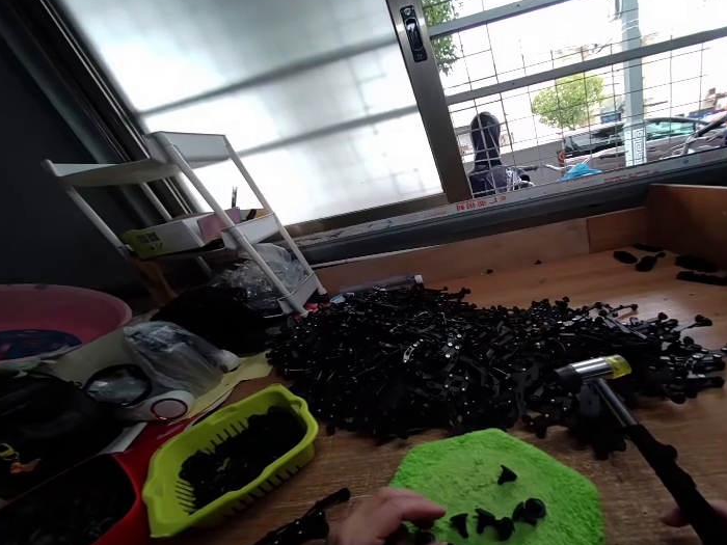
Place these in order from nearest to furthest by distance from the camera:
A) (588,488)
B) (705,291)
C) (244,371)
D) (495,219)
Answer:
1. (588,488)
2. (705,291)
3. (244,371)
4. (495,219)

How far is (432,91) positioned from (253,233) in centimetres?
57.0

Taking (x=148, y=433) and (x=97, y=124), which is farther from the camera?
(x=97, y=124)

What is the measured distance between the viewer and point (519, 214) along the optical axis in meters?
0.79

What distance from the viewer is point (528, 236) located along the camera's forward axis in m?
0.82

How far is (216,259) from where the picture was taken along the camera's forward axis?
1.11 m

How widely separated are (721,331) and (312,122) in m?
0.99

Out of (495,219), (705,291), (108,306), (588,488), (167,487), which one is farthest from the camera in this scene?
(108,306)

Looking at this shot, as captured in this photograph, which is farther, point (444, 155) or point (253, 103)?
point (253, 103)

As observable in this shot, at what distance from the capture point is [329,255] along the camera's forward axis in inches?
37.34

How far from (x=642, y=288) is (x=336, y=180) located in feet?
2.63

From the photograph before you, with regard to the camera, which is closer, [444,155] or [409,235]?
[444,155]

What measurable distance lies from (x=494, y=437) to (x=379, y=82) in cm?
93.3

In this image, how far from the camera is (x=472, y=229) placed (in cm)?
83.8

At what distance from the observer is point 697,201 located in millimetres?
559

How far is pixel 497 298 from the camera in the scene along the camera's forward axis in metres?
0.68

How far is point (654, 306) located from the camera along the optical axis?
1.552ft

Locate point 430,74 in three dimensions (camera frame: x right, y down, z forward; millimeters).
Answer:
(144, -555, 686)

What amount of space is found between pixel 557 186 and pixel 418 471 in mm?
818

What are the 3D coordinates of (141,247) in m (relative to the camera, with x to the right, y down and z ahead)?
(-0.443, -0.067, 0.757)

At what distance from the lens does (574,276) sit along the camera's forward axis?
2.257ft

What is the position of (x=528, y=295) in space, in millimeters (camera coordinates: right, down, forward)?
(353, 66, 650)

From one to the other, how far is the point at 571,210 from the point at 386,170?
0.50 m
